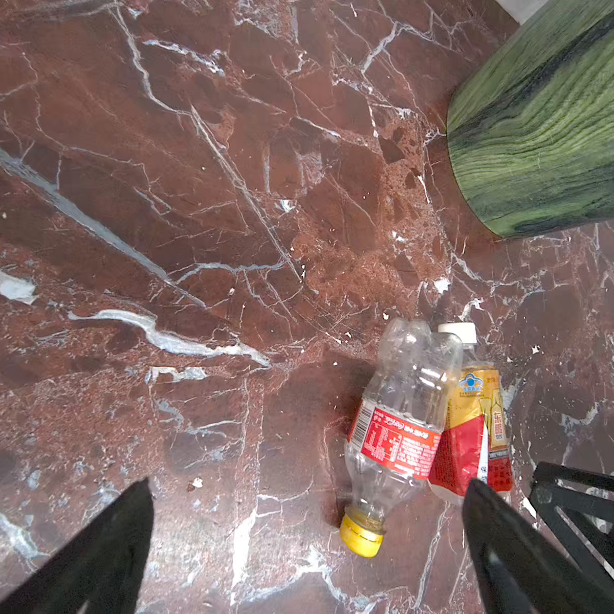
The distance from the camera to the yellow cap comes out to 9.5 in.
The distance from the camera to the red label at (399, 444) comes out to 9.1 in.
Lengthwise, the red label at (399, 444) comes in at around 1.9 in.
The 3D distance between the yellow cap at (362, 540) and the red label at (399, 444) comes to 2.8 in.
